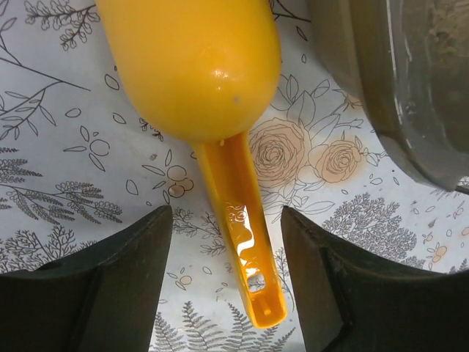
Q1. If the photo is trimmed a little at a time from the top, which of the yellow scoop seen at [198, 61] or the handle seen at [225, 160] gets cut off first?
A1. the yellow scoop

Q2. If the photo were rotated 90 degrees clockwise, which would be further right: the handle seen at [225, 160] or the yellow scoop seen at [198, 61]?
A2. the yellow scoop

